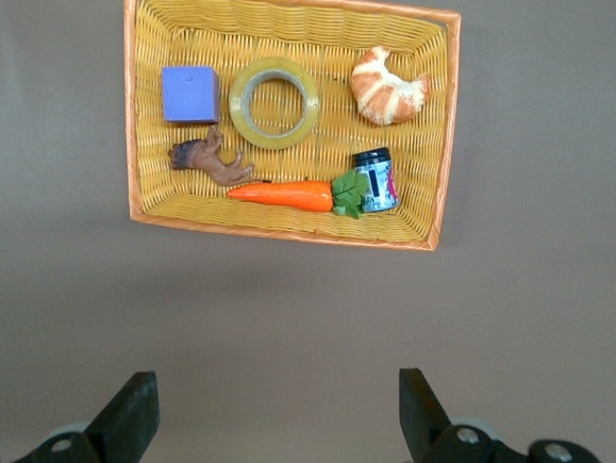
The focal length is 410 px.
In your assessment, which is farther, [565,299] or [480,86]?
[565,299]

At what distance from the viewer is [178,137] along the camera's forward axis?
557 mm

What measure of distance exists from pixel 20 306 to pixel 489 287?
68.9 centimetres

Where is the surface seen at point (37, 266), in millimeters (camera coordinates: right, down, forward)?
(-392, 51, 592)

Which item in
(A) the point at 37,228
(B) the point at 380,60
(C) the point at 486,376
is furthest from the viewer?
(C) the point at 486,376

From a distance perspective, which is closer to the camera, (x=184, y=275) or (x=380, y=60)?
(x=380, y=60)

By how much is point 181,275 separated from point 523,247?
0.493 meters

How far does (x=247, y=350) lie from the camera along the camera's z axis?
2.007 feet

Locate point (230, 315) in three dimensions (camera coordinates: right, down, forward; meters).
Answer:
(-0.114, 0.123, 0.603)

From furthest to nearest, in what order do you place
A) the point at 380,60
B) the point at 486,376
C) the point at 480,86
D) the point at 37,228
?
the point at 486,376, the point at 37,228, the point at 480,86, the point at 380,60

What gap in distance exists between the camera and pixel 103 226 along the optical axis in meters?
0.582

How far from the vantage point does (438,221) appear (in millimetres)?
522

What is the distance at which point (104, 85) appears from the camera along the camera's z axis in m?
0.549

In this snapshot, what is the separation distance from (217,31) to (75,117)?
22.9 cm

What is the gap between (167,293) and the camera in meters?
0.598

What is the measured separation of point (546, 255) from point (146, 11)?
62.5 cm

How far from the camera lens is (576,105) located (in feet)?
1.806

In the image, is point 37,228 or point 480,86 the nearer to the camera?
point 480,86

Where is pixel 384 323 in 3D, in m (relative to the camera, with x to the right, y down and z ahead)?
(0.112, 0.134, 0.606)

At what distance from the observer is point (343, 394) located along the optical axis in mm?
625

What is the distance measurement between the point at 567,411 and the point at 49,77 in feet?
2.940

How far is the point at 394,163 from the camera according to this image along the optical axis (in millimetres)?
566

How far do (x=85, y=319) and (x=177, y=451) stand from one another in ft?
0.818
